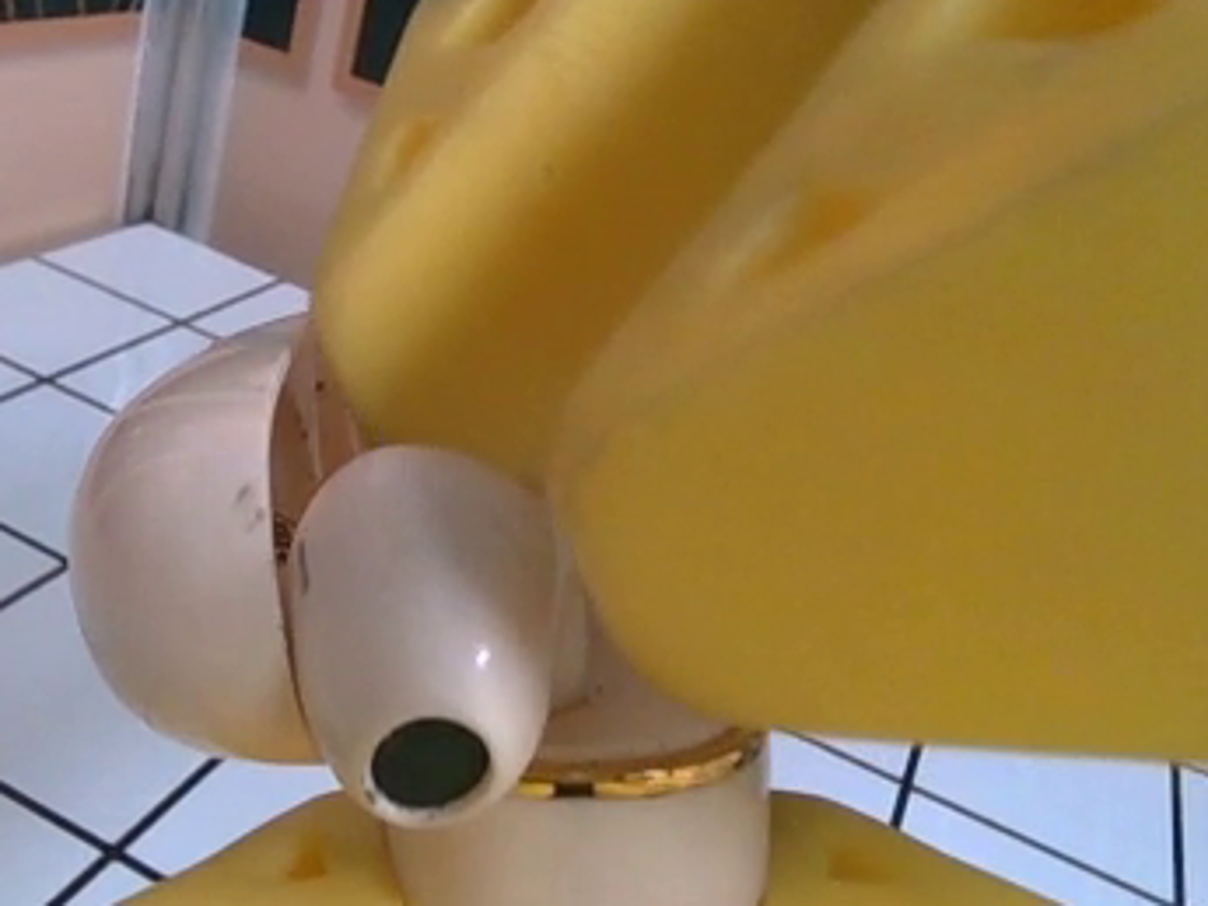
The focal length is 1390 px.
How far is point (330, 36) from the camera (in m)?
0.812
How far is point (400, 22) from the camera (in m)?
0.794
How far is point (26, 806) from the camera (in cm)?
39.7
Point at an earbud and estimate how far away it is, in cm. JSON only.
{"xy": [432, 596], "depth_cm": 6.5}
